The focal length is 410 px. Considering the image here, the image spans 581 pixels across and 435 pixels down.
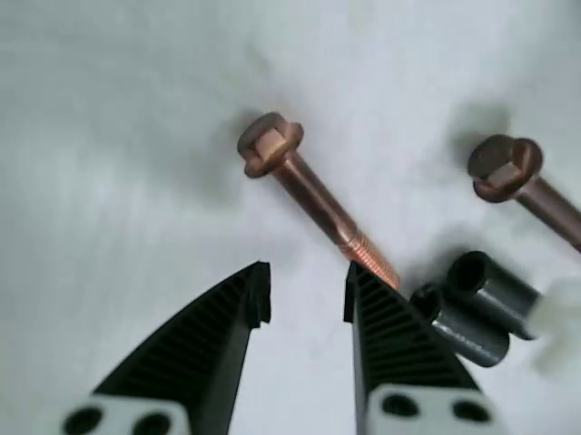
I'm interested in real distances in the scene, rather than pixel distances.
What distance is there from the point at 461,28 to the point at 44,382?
0.206m

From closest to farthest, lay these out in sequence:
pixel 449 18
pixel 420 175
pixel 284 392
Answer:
pixel 449 18 → pixel 420 175 → pixel 284 392

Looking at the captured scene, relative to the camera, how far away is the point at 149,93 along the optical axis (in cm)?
11.9

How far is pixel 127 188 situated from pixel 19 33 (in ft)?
0.168

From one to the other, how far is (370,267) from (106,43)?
0.105 metres

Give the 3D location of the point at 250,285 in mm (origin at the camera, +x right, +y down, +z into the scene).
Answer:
(-12, 20, 119)

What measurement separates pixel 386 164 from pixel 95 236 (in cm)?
10.1

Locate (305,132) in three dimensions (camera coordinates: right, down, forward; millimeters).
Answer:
(4, -25, 123)

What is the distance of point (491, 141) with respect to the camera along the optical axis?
11.5cm

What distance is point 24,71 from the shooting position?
0.385 feet

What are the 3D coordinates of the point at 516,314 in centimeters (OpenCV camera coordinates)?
(7.3, 3.1, 13.3)

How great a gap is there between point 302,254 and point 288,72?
0.061 metres

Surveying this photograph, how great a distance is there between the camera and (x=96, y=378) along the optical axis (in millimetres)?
175

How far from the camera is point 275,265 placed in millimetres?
146

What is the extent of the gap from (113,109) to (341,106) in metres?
0.067

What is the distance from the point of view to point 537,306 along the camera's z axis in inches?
5.40

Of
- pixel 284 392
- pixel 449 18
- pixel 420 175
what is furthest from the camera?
pixel 284 392

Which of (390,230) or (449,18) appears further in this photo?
(390,230)

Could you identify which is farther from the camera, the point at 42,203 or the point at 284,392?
the point at 284,392

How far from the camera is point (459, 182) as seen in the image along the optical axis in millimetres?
129

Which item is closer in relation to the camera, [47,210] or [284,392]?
[47,210]

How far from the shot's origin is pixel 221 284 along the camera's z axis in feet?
0.387

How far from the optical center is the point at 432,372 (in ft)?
0.275
